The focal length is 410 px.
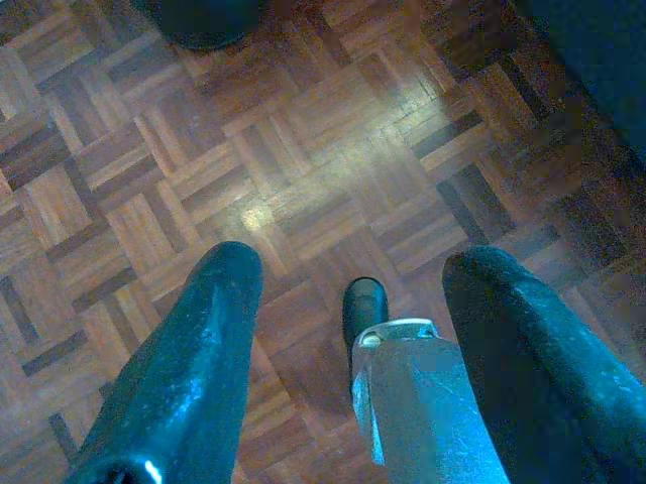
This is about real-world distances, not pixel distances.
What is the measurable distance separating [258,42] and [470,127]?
1.289 ft

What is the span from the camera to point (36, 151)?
72.3 centimetres

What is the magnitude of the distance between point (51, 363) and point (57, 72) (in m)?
0.519

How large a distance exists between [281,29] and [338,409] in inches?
25.62

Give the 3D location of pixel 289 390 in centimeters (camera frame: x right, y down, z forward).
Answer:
(-5.0, 23.8, 65.2)

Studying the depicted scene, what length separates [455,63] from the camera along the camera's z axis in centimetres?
67.8

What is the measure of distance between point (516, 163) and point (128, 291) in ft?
2.224

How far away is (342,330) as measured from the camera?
0.632m

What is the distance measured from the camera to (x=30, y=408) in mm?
676

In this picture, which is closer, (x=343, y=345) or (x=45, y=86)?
(x=343, y=345)

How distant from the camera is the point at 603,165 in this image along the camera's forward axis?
64.6cm

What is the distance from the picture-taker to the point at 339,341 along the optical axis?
654 mm

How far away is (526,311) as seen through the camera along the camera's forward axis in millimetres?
67

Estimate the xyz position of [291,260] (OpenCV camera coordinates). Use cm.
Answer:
(-4.8, 2.9, 66.8)

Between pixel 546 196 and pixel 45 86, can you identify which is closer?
pixel 546 196

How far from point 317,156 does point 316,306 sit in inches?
9.75

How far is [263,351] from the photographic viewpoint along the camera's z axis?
26.03 inches

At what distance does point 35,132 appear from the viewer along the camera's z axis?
0.727 m

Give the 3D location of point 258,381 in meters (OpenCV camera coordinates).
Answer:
(-0.100, 0.225, 0.658)
